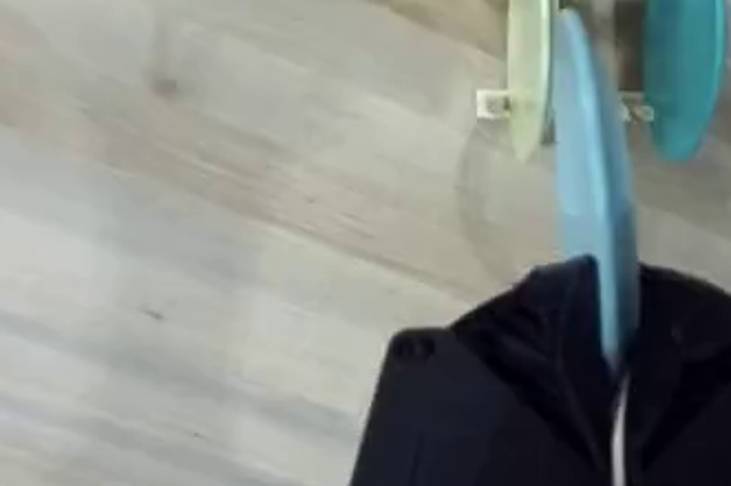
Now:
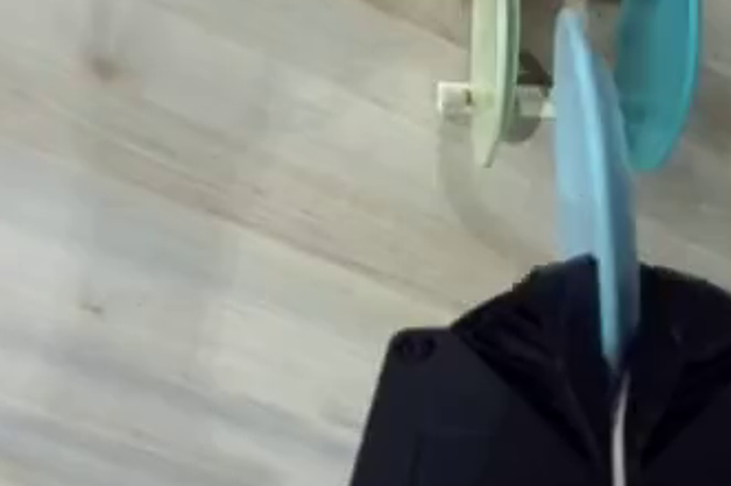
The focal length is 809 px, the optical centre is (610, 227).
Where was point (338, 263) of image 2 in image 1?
[385, 266]
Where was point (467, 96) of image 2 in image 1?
[504, 102]
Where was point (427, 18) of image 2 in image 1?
[465, 32]
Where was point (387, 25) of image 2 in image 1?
[428, 39]
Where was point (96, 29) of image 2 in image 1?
[159, 51]
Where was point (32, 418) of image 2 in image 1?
[95, 423]
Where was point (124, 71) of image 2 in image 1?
[185, 90]
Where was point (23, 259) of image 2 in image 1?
[89, 269]
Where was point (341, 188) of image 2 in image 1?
[386, 194]
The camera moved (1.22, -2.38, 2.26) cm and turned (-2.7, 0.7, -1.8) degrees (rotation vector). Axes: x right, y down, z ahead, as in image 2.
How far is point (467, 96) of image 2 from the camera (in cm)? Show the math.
Match in image 1: (504, 102)
Lens distortion: small
With the camera's turn undone = (504, 102) rotated by (2.7, -0.7, 1.8) degrees = (498, 59)
Disparity in y = 59 - 96 = -37 px
Pixels from centre = 59 - 227 = -168 px
Depth = (focal length * move down - pixels from centre * move ahead) / disparity = (809 * (-2.38) - (-168) * 2.26) / (-37) = (-1925.42 - (-379.68)) / (-37) = -1545.74 / (-37) = 41.8 cm
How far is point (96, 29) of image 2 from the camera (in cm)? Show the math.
Match in image 1: (159, 51)
Lens distortion: small
With the camera's turn undone = (159, 51) rotated by (2.7, -0.7, 1.8) degrees = (147, -5)
Disparity in x = 147 - 96 = 51 px
Pixels from centre = 147 - 610 = -463 px
Depth = (focal length * move right - pixels from centre * move ahead) / disparity = (809 * 1.22 - (-463) * 2.26) / 51 = (986.98 - (-1046.38)) / 51 = 2033.36 / 51 = 39.9 cm
